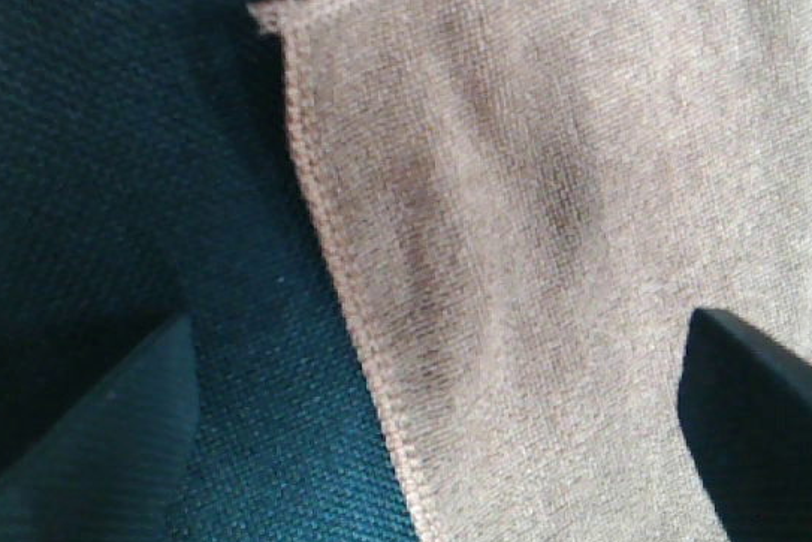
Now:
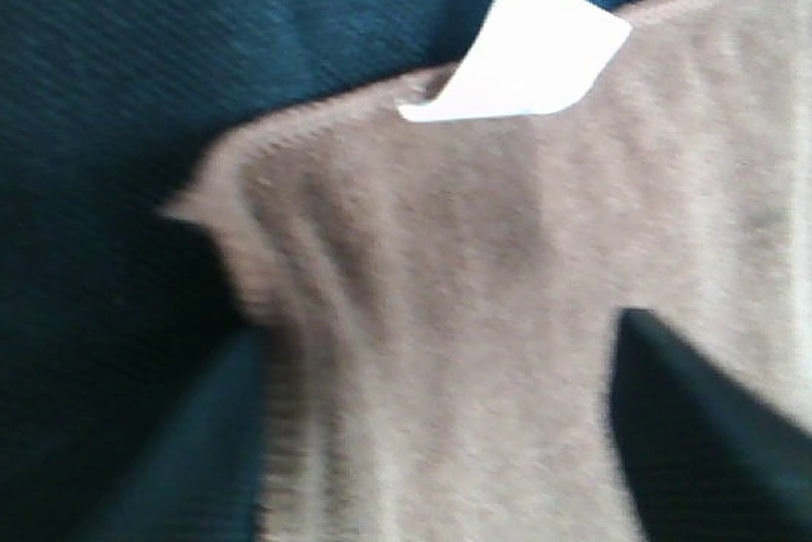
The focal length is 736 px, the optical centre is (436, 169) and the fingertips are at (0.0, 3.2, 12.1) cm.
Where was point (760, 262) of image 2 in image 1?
out of view
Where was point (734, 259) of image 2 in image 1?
out of view
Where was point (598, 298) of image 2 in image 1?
[715, 143]
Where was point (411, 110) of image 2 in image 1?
out of view
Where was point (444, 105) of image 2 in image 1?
out of view
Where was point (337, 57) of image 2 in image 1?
out of view
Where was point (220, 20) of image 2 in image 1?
out of view
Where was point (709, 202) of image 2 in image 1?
out of view
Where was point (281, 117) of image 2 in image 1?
out of view
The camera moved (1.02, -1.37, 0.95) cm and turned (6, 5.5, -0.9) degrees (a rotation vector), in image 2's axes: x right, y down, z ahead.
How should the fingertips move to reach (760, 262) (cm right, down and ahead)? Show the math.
In image 1: out of view, so can't triangulate
Depth by eye ≈ 16.9 cm
Right of the camera = (x - centre x) · depth / focal length = (760 - 436) · 16.9 / 736 = 7.4 cm
Down from the camera = (y - centre y) · depth / focal length = (262 - 169) · 16.9 / 736 = 2.1 cm
Offset = (right, down, depth) - fingertips = (7.4, 2.1, 16.9) - (0.0, 3.2, 12.1) = (7.4, -1.1, 4.8) cm
If I closed now, would that point be between the fingertips? no
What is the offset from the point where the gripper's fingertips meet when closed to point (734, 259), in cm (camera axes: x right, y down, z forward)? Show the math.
In image 1: out of view, so can't triangulate
Depth by eye ≈ 16.5 cm
Right of the camera = (x - centre x) · depth / focal length = (734 - 436) · 16.5 / 736 = 6.7 cm
Down from the camera = (y - centre y) · depth / focal length = (259 - 169) · 16.5 / 736 = 2.0 cm
Offset = (right, down, depth) - fingertips = (6.7, 2.0, 16.5) - (0.0, 3.2, 12.1) = (6.7, -1.2, 4.4) cm
If I closed now, would that point be between the fingertips? no
